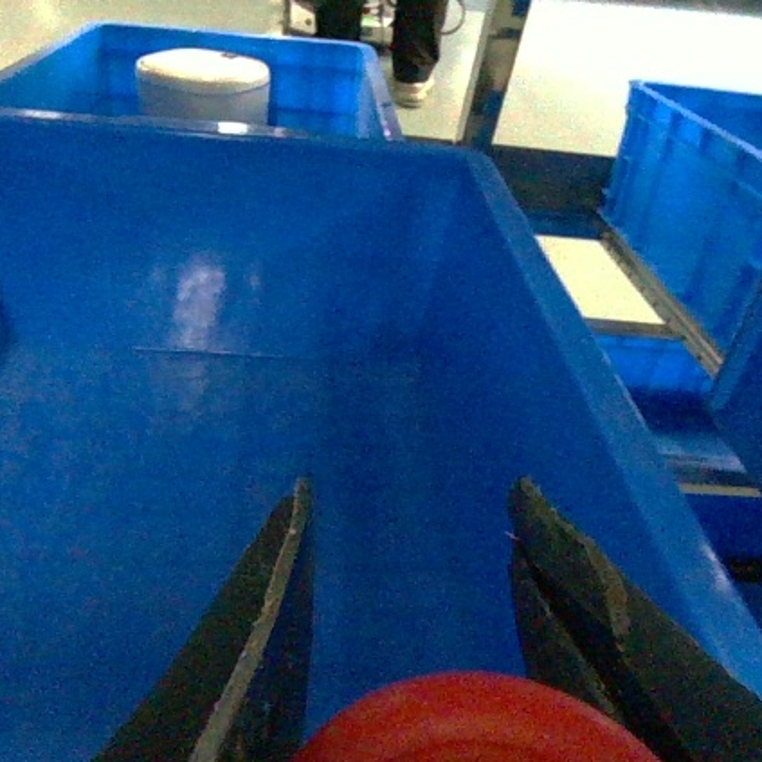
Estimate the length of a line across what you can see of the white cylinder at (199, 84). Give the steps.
Physical span ≈ 13.8 cm
Edges: (136, 80), (269, 90)
Span in pixels = sqrt((269 - 136)^2 + (90 - 80)^2) = 133 px
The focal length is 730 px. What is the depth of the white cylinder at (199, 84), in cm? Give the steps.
Distance = focal length * physical span / span in pixels = 730 * 13.8 / 133 = 75.7 cm
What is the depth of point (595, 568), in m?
0.079
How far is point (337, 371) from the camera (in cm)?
53.7
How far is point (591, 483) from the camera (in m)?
0.255
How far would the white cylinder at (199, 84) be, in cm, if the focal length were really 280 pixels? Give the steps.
Distance = focal length * physical span / span in pixels = 280 * 13.8 / 133 = 29.1 cm
